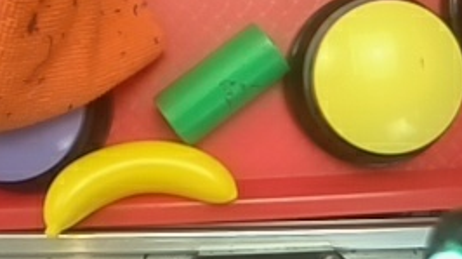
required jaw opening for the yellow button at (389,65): 69 mm
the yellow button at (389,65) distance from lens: 254 mm
